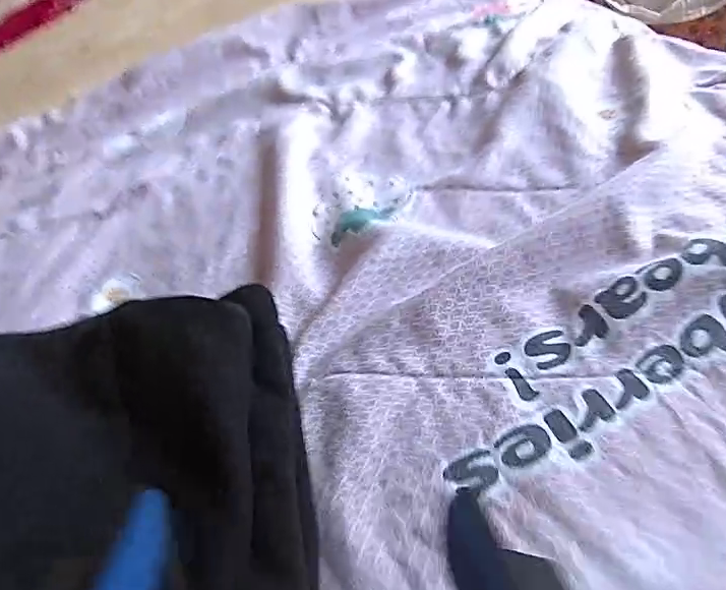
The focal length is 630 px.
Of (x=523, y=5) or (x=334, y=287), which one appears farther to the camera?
(x=523, y=5)

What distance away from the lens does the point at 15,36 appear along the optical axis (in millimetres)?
1286

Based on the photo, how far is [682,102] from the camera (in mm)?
310

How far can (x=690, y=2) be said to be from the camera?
0.99 metres

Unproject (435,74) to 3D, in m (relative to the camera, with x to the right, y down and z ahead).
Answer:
(0.053, -0.154, 0.417)

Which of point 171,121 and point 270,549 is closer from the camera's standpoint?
point 270,549

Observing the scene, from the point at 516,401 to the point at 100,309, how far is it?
0.21 m

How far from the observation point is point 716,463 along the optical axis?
16.4 cm

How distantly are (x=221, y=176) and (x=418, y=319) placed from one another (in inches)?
7.60

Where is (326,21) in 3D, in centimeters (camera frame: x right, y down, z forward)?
(-2.8, -24.6, 52.4)

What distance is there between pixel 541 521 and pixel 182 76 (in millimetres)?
475

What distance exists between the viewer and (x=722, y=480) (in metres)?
0.16

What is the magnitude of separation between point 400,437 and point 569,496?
0.199 ft

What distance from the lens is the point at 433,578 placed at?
161 mm

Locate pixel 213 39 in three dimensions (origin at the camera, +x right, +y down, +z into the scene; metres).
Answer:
(-0.134, -0.240, 0.535)

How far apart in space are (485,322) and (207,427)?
111 millimetres

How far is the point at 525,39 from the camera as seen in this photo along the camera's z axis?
1.368ft

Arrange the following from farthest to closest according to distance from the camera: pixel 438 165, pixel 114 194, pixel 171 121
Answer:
pixel 171 121 > pixel 114 194 > pixel 438 165

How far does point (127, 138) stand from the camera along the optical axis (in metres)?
0.47

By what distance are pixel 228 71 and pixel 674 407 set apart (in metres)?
0.45

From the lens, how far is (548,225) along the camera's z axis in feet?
0.81

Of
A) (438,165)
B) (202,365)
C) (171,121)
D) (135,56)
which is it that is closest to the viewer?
(202,365)

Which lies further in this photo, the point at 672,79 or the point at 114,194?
the point at 114,194
